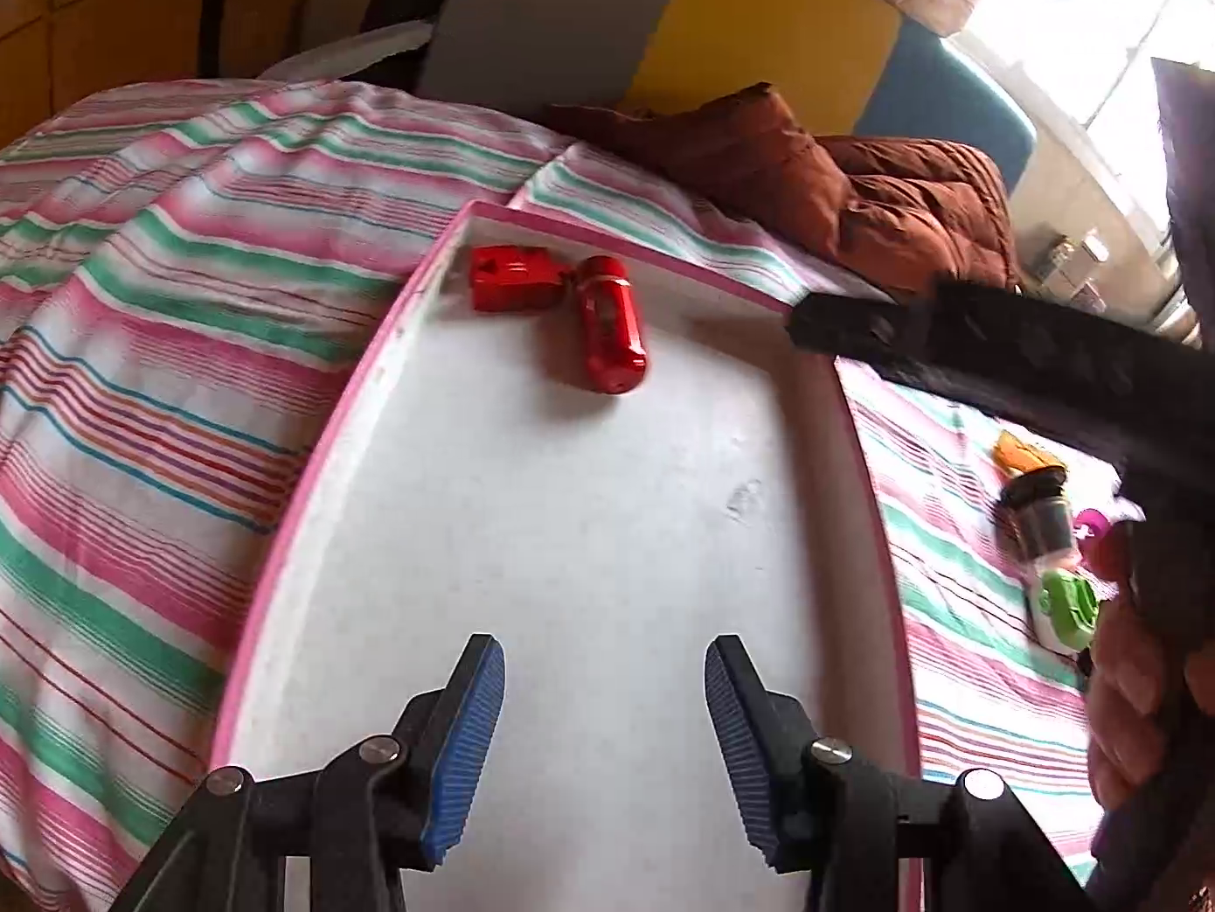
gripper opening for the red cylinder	0.9 in.
